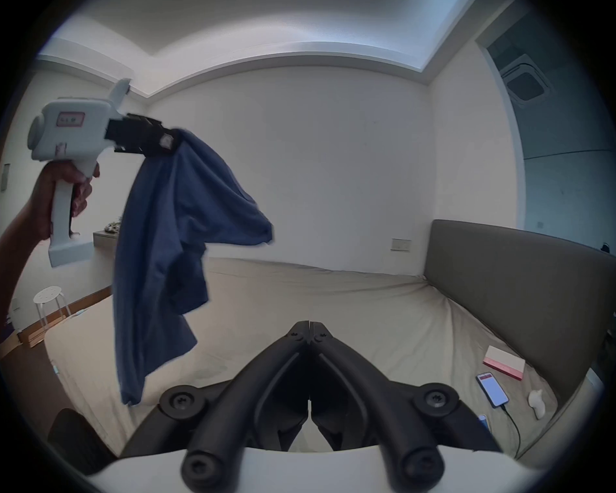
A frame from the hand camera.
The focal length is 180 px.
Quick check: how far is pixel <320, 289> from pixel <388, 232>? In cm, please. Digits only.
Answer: 76
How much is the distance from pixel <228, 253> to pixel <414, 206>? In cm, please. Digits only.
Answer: 163
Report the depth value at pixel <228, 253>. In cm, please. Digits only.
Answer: 153
